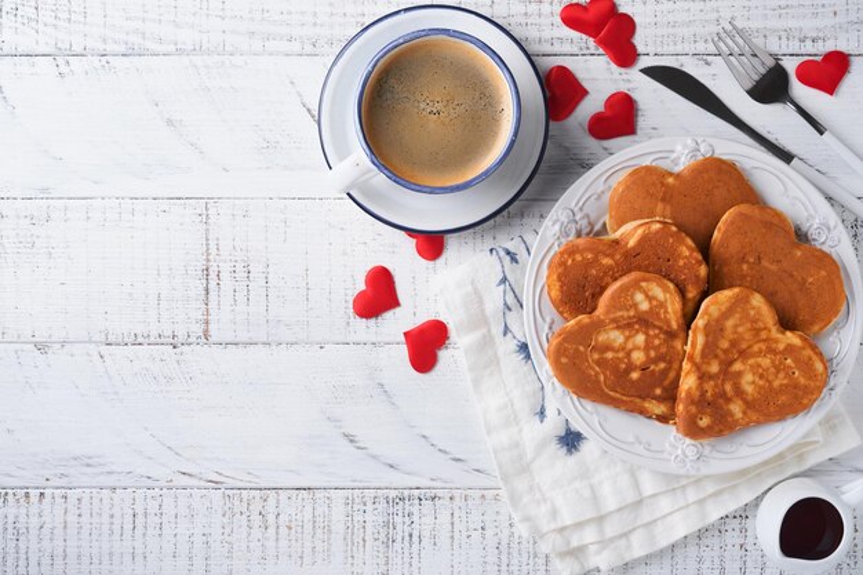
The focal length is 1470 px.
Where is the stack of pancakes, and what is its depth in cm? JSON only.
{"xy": [670, 315], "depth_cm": 92.6}
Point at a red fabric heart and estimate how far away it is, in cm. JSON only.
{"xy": [563, 93], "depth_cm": 99.5}
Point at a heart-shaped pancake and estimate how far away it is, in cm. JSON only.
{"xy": [681, 196], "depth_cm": 93.6}
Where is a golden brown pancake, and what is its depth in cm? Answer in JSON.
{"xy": [622, 259], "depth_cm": 92.8}
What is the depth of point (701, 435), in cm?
93.2
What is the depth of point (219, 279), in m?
1.027
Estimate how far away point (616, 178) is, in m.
0.951
